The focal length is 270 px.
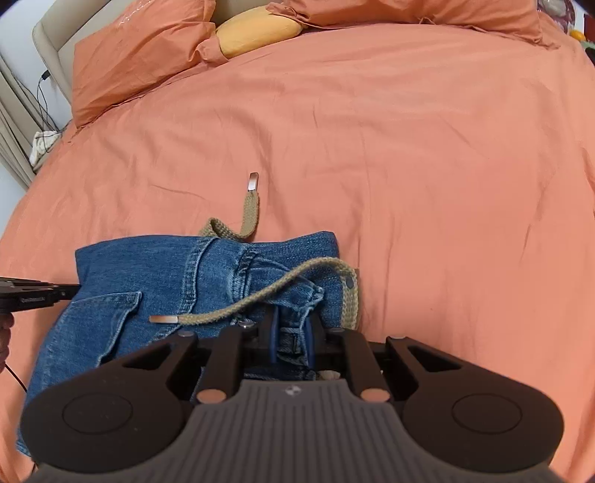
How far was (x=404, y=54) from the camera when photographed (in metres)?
0.319

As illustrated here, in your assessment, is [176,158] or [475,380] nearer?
[475,380]

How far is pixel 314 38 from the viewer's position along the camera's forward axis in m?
0.439

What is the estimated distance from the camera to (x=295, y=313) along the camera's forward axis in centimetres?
13.2

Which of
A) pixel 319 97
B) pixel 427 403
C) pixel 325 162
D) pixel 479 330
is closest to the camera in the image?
pixel 427 403

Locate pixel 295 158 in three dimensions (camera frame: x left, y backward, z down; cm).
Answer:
(-0.2, -24.5, -8.4)

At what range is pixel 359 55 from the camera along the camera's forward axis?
1.123 ft

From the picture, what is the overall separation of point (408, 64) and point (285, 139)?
232 mm

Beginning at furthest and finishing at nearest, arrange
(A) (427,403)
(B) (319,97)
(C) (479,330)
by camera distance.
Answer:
(B) (319,97), (C) (479,330), (A) (427,403)

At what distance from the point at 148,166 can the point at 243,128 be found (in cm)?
14.8

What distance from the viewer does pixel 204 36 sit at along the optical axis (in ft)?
1.684

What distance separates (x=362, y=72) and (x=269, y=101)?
13.6 centimetres

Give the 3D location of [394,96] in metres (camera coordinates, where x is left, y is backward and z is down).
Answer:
(-0.115, -0.262, -0.175)

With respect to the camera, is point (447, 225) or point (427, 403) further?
point (447, 225)

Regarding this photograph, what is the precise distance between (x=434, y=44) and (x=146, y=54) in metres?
0.681

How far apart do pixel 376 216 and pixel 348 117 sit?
131 millimetres

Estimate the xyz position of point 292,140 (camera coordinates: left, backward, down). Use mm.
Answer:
(1, -261, -110)

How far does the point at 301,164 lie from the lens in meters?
0.240

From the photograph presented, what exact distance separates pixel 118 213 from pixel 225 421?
0.335 meters

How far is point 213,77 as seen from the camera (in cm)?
45.9

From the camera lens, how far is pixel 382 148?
0.223m

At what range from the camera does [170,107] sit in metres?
0.439

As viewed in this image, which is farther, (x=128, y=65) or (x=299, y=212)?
(x=128, y=65)
